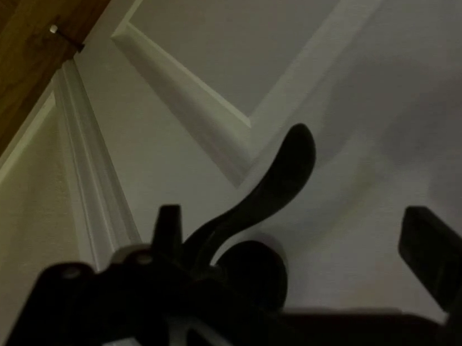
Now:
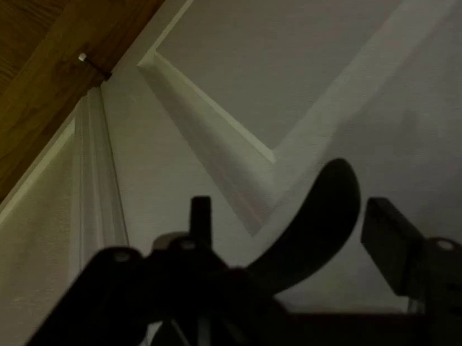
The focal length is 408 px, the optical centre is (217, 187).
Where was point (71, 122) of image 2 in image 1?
[50, 94]
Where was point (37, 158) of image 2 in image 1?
[17, 133]
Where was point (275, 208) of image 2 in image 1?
[252, 163]
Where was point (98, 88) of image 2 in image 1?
[72, 60]
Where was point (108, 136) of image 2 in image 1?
[91, 108]
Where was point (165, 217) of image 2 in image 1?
[158, 178]
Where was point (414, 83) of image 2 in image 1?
[357, 56]
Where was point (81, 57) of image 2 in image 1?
[52, 29]
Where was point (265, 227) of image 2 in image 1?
[245, 178]
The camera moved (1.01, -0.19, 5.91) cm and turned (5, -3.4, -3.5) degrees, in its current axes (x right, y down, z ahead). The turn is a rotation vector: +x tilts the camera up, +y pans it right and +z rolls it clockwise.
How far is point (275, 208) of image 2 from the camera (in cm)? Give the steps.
Match in image 1: (252, 163)
Lens distortion: small
Without the rotation = (252, 163) rotated by (-5, 3.4, 3.5) degrees = (277, 202)
Shift in y = 202 − 208 = -6 px, too small to triangulate
Depth by eye ≈ 25.7 cm
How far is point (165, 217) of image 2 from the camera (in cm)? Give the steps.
Match in image 1: (158, 178)
Lens distortion: small
Without the rotation = (158, 178) rotated by (-5, 3.4, 3.5) degrees = (182, 211)
Shift in x = 182 − 165 = 17 px
Pixels from centre = 182 − 217 = -35 px
Depth = (focal length × move right − pixels from centre × move ahead) / shift = (408 × 1.01 − (-35) × 5.91) / 17 = (412.08 − (-206.85)) / 17 = 618.93 / 17 = 36.4 cm
